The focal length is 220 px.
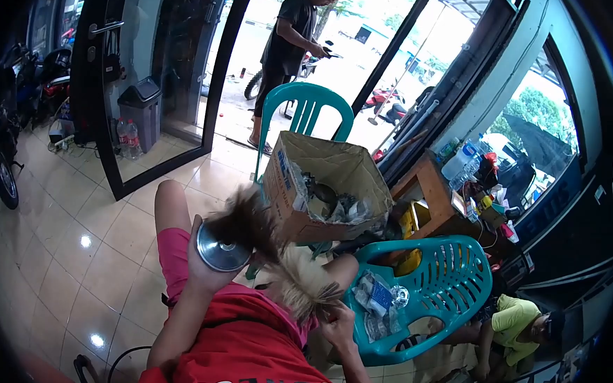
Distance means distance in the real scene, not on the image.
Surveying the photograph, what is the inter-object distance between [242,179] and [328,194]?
651 millimetres

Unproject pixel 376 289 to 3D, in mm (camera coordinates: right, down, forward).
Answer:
(322, 450, 876)

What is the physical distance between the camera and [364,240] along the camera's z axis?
1.51 m

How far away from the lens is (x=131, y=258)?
0.84m

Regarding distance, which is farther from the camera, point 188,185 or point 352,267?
point 188,185

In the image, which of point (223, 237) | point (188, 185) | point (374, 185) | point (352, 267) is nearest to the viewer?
point (223, 237)

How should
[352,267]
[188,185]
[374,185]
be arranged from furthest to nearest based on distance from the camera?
[188,185], [374,185], [352,267]

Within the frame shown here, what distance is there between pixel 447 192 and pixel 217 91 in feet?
4.76

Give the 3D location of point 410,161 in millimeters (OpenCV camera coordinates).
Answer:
(774, -221, 1464)

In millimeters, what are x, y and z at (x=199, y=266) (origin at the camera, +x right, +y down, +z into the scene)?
(-192, 135, 334)

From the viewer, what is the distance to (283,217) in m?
0.69

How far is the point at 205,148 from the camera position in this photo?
1.47 metres

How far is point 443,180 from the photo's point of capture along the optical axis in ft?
3.32

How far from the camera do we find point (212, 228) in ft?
1.12

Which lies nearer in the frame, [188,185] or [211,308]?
[211,308]

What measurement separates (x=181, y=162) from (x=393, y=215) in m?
1.64

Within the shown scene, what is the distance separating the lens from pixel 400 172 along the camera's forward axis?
155.3 centimetres

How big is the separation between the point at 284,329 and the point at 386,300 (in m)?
0.66

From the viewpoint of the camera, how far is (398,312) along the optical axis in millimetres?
927

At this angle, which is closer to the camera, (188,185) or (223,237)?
(223,237)

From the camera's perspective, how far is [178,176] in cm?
132.8

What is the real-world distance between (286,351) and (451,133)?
56.73 inches

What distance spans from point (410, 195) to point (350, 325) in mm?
1424
